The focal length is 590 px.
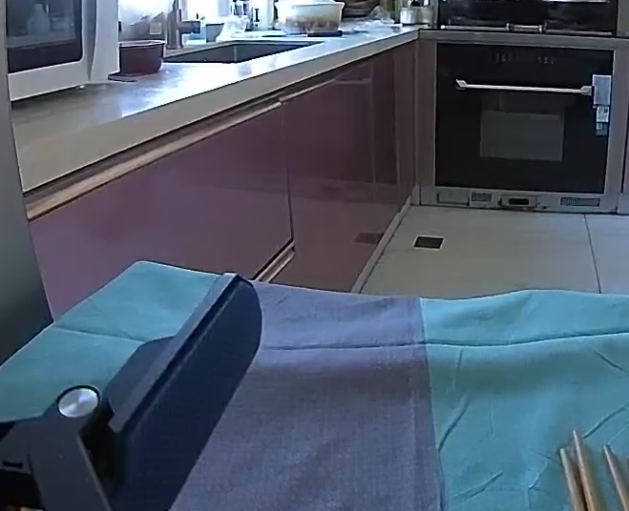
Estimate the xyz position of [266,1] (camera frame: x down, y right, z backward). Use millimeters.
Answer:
(-983, -227, -2187)

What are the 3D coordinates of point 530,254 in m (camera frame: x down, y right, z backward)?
(0.008, 0.783, -2.057)

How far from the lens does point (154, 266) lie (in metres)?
0.49

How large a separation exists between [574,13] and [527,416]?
7.718ft

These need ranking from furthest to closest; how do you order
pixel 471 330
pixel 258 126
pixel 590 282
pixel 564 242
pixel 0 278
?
pixel 564 242 > pixel 590 282 > pixel 258 126 > pixel 0 278 > pixel 471 330

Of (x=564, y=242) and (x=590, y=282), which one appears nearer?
(x=590, y=282)

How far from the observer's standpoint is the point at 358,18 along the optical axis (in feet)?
8.49

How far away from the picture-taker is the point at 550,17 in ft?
7.14

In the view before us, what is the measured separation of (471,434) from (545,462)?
42 millimetres

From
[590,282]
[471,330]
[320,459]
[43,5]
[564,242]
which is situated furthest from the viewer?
[564,242]

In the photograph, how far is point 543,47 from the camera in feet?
6.96

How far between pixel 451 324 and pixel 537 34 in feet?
6.90

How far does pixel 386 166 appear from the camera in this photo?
6.957ft

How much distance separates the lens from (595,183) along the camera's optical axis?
7.480 feet

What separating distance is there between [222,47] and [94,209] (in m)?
1.11

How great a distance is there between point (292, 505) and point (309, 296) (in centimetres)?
21.2

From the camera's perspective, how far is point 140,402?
8.4 cm

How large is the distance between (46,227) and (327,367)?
14.93 inches

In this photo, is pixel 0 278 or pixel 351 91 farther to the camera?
pixel 351 91

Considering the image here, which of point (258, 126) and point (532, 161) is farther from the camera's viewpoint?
point (532, 161)

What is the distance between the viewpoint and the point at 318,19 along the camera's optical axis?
1.98 meters

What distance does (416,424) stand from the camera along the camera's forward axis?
0.30 metres

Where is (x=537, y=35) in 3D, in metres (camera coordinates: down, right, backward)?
(-0.873, 0.878, -2.096)
